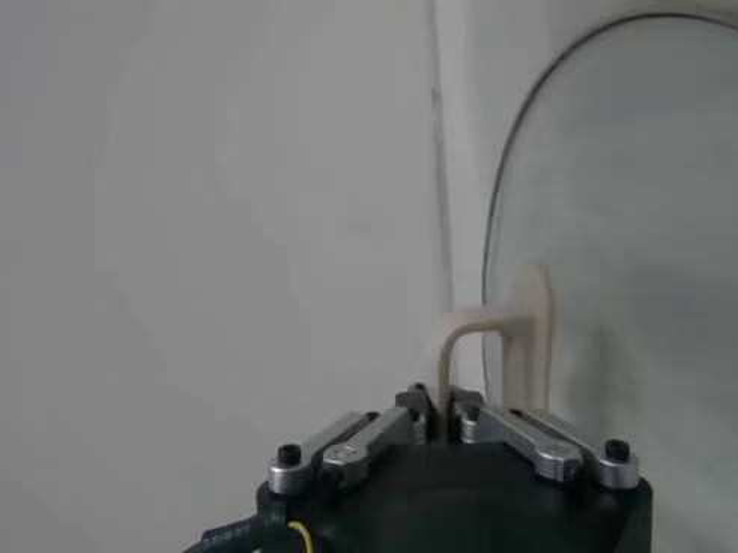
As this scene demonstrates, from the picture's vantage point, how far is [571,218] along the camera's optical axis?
8.46 inches

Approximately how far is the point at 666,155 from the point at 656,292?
4.6 centimetres

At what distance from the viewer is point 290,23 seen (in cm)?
41.8

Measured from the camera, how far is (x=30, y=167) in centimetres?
41.7

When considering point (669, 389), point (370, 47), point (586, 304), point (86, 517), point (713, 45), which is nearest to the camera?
point (713, 45)

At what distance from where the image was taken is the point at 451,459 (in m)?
0.17

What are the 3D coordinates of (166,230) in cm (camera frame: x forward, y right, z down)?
(43.3, -17.0, -3.9)

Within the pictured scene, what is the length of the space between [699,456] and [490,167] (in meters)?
0.22

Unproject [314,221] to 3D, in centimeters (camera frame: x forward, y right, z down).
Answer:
(44.3, -4.7, -4.8)

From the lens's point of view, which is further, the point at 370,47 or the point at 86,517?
the point at 86,517

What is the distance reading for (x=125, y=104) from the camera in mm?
416

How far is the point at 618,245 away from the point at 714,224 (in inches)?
1.92

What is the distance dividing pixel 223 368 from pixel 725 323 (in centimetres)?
40.3

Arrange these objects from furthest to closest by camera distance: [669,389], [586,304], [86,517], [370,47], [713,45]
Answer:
1. [86,517]
2. [370,47]
3. [586,304]
4. [669,389]
5. [713,45]

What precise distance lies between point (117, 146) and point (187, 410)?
0.23 m

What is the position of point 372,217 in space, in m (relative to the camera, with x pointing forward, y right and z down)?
(0.447, 0.004, -0.053)

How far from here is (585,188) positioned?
0.658 ft

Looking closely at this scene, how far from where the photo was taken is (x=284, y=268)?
0.45m

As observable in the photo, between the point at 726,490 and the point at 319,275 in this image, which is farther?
the point at 319,275

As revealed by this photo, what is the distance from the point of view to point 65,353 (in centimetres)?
44.1

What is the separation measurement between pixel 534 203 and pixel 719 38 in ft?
0.43

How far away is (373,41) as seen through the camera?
42.6 cm

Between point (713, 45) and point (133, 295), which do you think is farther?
point (133, 295)
